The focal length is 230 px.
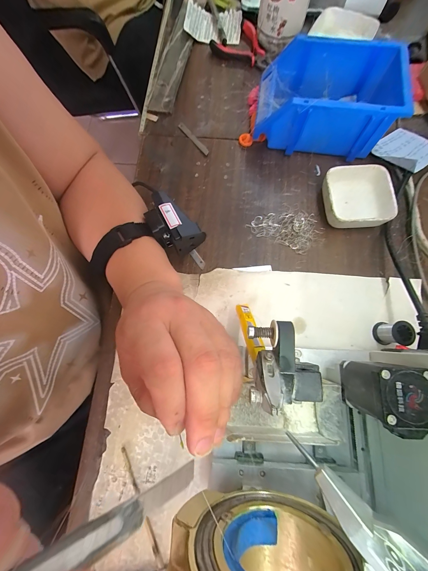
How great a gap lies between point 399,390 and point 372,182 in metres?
0.281

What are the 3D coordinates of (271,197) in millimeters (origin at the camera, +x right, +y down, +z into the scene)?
(84, -130, 343)

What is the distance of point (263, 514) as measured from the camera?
5.92 inches

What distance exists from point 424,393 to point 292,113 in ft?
1.084

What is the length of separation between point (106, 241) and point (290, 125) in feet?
0.940

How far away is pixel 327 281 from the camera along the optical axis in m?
0.305

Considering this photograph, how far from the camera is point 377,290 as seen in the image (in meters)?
0.301

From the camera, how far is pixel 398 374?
17.5cm

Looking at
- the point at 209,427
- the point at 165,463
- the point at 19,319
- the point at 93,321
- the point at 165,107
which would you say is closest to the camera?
the point at 209,427

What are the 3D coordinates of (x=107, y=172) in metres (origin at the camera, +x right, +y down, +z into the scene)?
(-0.130, -0.138, 0.286)

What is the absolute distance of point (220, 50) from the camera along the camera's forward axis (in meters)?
0.408

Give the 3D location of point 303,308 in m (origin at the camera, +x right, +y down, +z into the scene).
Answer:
(0.114, 0.029, 0.296)

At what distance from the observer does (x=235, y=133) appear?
36.7 cm

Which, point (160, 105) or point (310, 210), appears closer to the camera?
point (310, 210)

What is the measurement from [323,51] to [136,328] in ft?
1.461

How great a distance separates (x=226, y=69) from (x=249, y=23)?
0.095 m

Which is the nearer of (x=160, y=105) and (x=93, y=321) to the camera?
(x=93, y=321)

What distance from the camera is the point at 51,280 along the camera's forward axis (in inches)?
9.77

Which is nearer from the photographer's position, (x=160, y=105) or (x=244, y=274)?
(x=244, y=274)

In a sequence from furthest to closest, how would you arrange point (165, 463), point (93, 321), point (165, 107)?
point (165, 107)
point (93, 321)
point (165, 463)

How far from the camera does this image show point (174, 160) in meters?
0.361

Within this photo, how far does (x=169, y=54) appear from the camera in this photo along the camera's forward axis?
415 millimetres

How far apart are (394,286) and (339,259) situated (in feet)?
0.249
